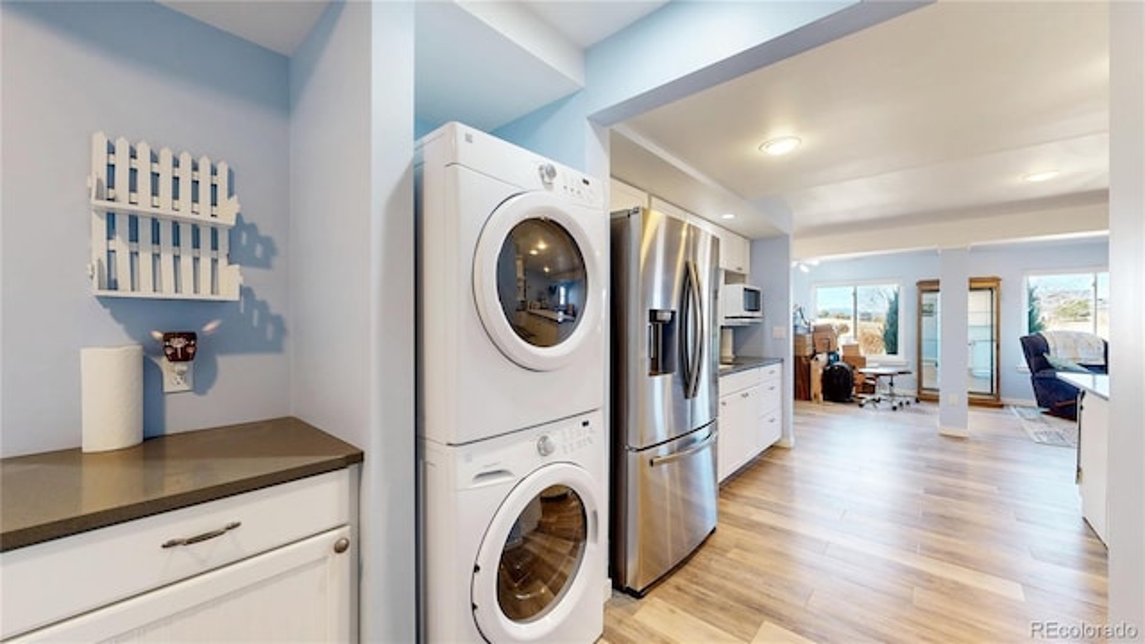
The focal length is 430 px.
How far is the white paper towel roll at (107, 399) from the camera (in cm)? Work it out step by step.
Opposite edges: (111, 346), (113, 451)
True span ≈ 28.6 cm
Apparent span = √((113 - 111)² + (451 - 346)²) = 105 px
Distance = focal length × true span / apparent span = 430 × 28.6 / 105 = 117.1 cm
